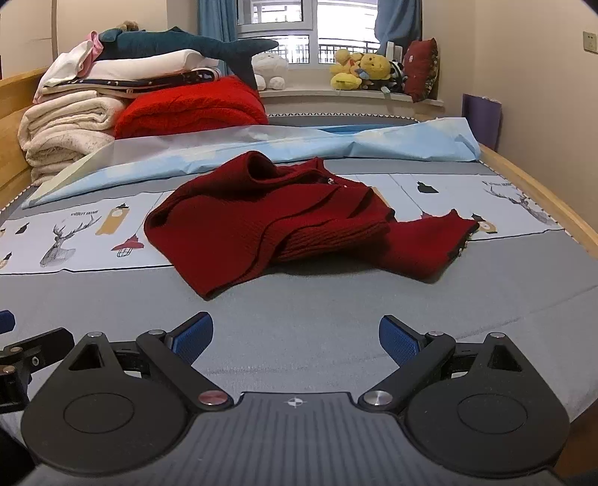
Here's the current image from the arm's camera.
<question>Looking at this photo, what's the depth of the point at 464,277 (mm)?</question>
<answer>385</answer>
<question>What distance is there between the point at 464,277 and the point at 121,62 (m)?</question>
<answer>1.303</answer>
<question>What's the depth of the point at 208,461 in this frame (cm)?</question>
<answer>3.8</answer>
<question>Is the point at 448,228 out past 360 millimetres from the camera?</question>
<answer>Yes.</answer>
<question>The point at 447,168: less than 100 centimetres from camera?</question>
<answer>Yes.</answer>
